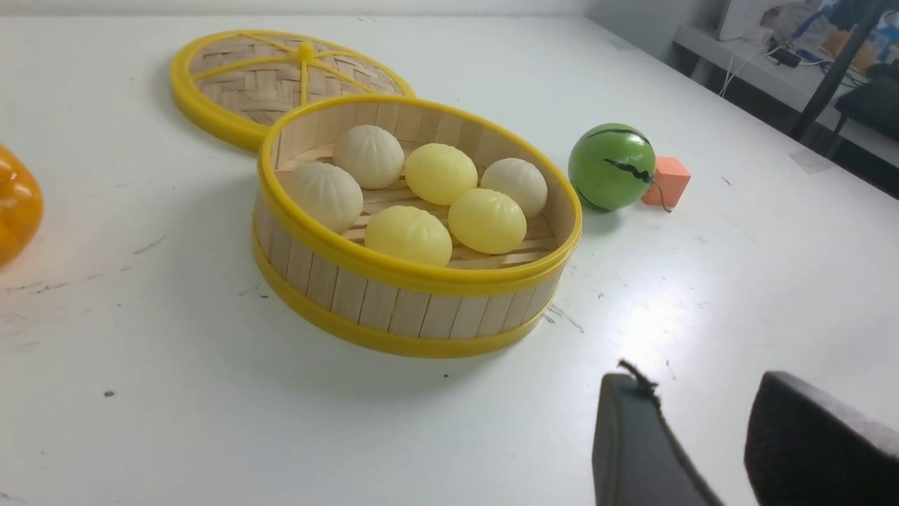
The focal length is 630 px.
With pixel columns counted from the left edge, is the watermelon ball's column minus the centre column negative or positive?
Positive.
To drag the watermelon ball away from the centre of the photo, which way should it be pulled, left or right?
Right.
